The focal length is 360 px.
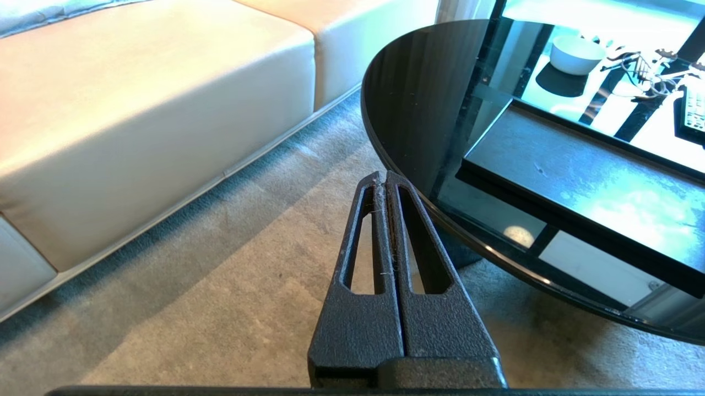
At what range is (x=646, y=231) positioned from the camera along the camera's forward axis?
51.2 cm

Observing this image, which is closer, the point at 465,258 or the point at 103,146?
the point at 103,146

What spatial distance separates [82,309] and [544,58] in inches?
50.45

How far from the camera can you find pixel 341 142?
1338mm

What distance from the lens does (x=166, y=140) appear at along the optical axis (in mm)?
759

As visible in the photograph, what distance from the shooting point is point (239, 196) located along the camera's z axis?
112.5 centimetres

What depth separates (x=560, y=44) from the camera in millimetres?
858

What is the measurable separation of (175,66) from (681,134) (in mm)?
1046

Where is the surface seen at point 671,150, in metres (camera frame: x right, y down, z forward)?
(0.586, -0.105, 0.662)

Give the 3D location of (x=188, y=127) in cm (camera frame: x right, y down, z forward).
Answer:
(-36.4, -17.7, 79.2)

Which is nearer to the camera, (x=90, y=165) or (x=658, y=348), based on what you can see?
(x=90, y=165)

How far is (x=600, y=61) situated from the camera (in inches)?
32.54

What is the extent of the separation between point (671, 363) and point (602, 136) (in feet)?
1.961

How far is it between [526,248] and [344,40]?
89.6 centimetres

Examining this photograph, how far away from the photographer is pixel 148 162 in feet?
2.468

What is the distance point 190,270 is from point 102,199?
293mm

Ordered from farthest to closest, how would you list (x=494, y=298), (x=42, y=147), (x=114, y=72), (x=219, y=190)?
(x=219, y=190)
(x=494, y=298)
(x=114, y=72)
(x=42, y=147)

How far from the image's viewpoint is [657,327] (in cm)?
42.2

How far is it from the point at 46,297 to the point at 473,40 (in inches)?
48.61

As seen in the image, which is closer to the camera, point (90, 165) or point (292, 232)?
point (90, 165)

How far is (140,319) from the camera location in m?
0.832

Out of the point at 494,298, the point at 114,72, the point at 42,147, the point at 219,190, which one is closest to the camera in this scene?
the point at 42,147

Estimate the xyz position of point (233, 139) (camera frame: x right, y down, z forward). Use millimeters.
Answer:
(-313, -178, 941)
